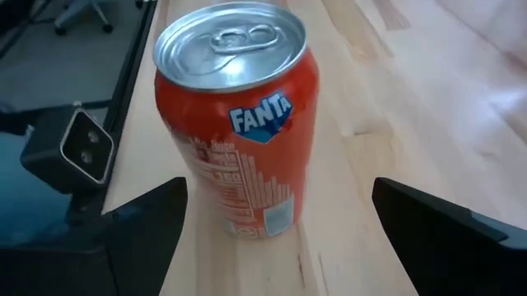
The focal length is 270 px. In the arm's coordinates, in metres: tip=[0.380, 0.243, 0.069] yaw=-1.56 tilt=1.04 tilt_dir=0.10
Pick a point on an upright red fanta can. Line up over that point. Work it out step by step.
Upright red fanta can: pixel (239, 123)
Where the gripper would land: (297, 249)
Error right in the image ≈ -0.012 m
Error up in the image ≈ 0.005 m
Image right, in the arm's axes = (cos(yaw), sin(yaw)) = (cos(-1.56), sin(-1.56)) = (0.011, -1.000)
Image up, in the arm's axes = (-sin(yaw), cos(yaw)) = (1.000, 0.011)
Move = error right * image right + error up * image up = -0.012 * (0.011, -1.000) + 0.005 * (1.000, 0.011) = (0.005, 0.012) m
Goal = tip + move = (0.380, 0.243) + (0.005, 0.012) = (0.385, 0.255) m
Length of the move = sqrt(0.005^2 + 0.012^2) = 0.013 m
Lined up already (within 0.02 m)? 0.013 < 0.02, so yes
